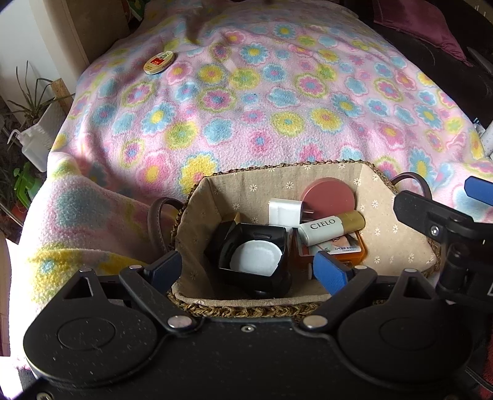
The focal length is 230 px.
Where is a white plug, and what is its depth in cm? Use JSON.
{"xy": [283, 211], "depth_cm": 26.4}
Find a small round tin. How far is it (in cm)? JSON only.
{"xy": [158, 62], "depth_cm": 38.8}
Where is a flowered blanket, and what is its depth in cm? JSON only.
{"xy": [246, 117], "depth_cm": 32.1}
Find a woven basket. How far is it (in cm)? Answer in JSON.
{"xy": [397, 231], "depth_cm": 19.8}
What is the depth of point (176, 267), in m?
0.120
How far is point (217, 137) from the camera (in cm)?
29.6
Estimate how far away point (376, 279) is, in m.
0.082
